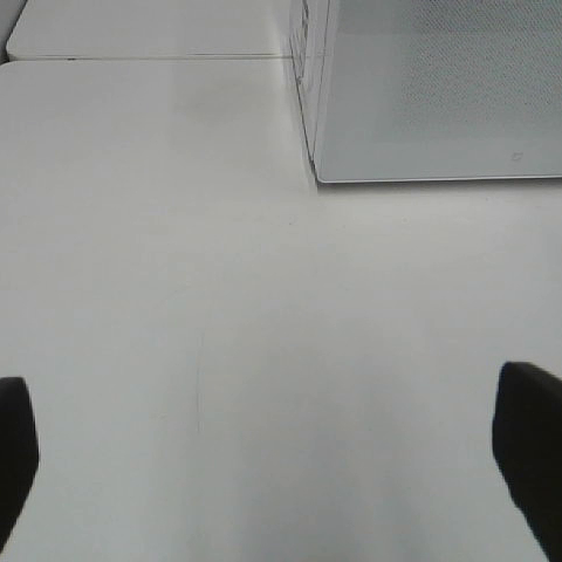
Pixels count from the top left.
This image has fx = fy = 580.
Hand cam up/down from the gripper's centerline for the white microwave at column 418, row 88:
up
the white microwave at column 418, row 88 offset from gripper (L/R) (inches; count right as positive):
5.1
